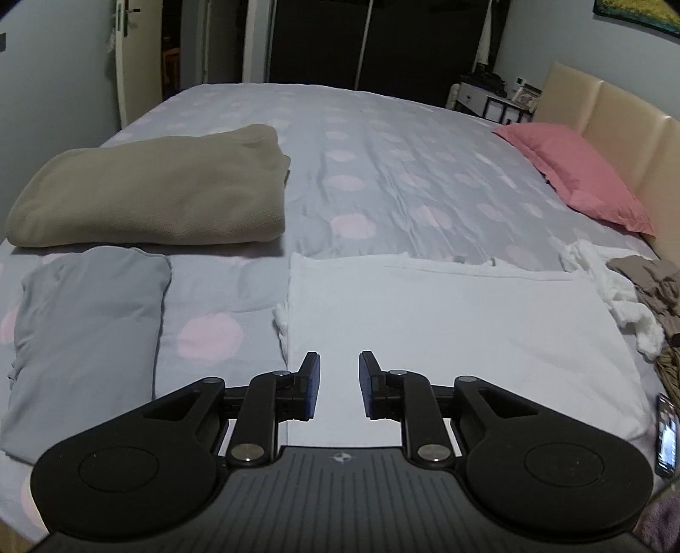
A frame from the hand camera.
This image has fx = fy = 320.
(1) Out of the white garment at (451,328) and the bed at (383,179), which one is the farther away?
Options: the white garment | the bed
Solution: the bed
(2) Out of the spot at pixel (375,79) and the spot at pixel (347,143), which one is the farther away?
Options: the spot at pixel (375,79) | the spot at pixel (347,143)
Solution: the spot at pixel (375,79)
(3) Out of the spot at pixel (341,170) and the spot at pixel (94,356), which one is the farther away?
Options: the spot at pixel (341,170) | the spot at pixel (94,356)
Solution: the spot at pixel (341,170)
